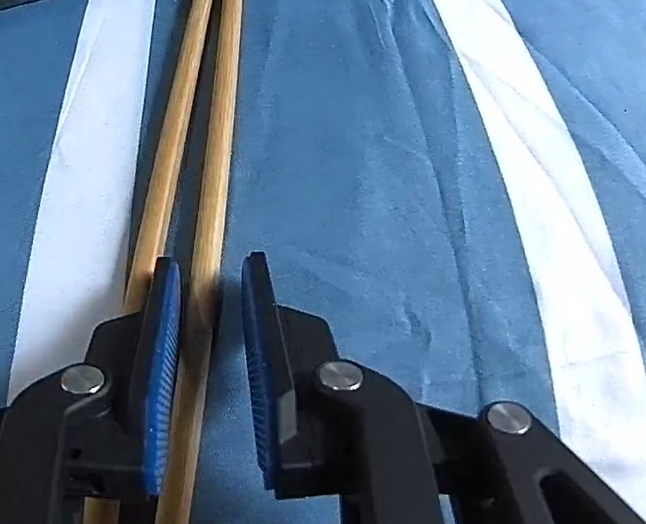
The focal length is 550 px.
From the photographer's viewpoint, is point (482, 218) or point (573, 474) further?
point (482, 218)

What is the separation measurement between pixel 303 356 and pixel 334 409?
15mm

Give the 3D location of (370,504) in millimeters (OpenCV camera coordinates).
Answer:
(7, 30, 63)

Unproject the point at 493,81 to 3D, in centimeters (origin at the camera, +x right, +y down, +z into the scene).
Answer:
(5.7, -5.5, 16.6)

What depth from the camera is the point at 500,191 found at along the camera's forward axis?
148mm

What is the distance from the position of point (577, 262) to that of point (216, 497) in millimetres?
106

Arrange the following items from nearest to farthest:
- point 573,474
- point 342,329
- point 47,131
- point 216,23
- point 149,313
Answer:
1. point 573,474
2. point 149,313
3. point 342,329
4. point 47,131
5. point 216,23

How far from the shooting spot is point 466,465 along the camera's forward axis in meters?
0.078

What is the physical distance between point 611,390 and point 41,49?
211 mm

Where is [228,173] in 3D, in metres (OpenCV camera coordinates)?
(-0.026, -0.024, 0.148)

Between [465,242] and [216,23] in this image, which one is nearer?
[465,242]

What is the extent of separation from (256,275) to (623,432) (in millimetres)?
101

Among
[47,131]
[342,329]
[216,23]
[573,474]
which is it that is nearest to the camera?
[573,474]

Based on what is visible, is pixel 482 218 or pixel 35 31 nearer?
pixel 482 218

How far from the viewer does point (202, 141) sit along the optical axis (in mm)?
152

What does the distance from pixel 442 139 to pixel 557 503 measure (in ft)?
0.365

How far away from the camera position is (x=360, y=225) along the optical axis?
14.2 centimetres

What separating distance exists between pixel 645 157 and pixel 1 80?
0.726 ft

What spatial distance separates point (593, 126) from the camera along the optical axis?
159mm

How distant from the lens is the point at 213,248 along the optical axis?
0.134 m

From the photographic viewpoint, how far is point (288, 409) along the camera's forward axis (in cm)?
8.0

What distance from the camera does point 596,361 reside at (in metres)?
0.128

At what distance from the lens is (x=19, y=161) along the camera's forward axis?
147 mm
